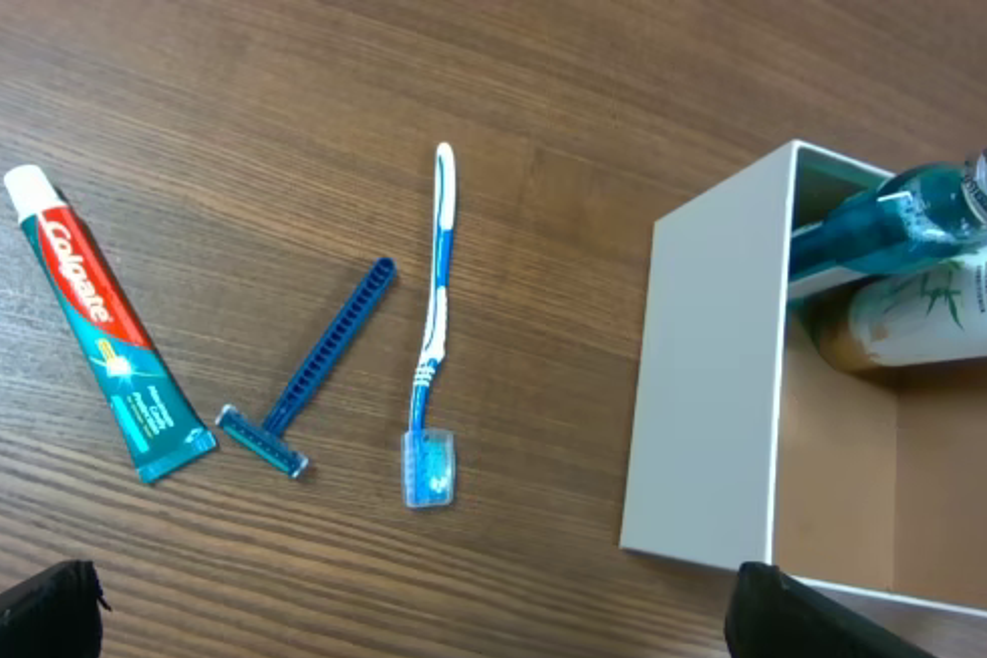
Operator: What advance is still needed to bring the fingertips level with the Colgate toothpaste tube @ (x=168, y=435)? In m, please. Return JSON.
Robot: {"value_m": 0.171}
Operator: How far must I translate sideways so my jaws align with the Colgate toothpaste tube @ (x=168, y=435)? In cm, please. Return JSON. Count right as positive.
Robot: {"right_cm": -10.8}
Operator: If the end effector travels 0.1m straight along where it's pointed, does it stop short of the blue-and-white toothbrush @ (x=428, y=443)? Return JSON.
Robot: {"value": true}
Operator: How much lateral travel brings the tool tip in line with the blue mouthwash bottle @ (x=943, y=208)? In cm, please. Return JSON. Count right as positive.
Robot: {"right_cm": 19.8}
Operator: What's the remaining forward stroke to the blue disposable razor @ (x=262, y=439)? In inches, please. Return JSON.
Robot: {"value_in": 7.0}
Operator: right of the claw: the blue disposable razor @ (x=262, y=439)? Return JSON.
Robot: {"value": false}
